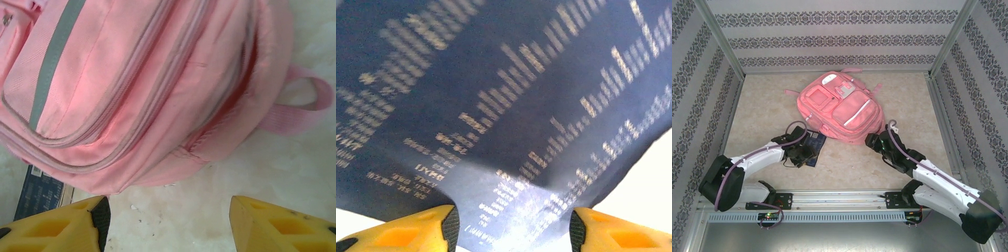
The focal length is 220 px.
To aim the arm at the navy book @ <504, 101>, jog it 0.5 centimeters to the left and 4.7 centimeters up.
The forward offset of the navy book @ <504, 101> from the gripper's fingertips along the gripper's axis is 1.1 centimeters.
